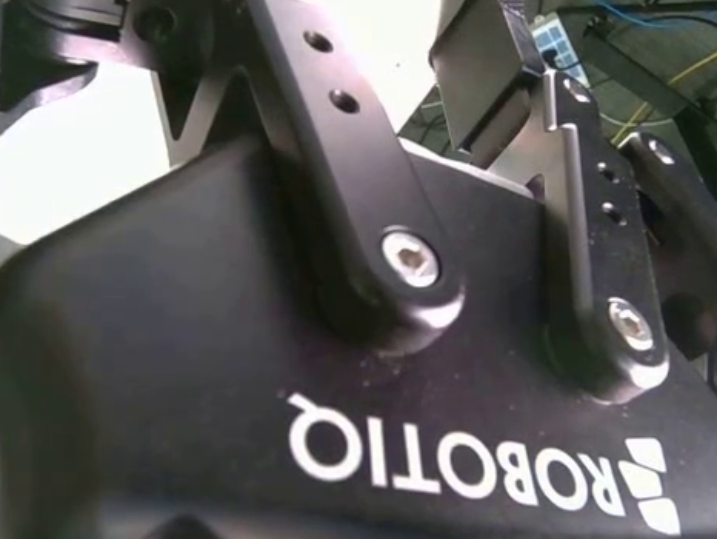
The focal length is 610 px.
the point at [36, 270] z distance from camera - 6.4 cm.
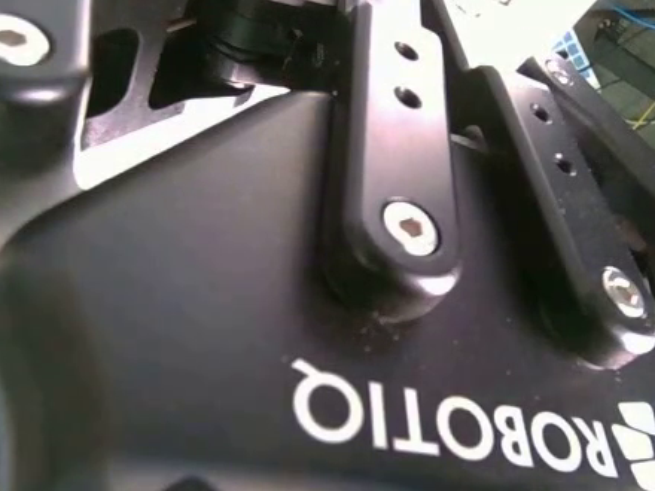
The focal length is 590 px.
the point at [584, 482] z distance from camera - 7.0 cm.
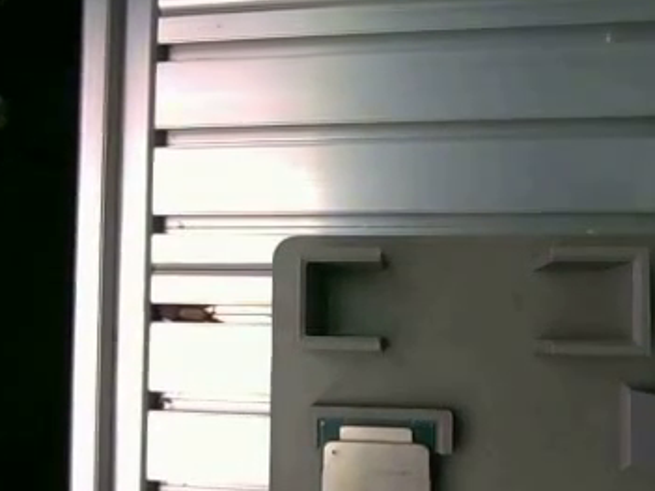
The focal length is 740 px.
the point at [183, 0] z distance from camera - 34.5 cm.
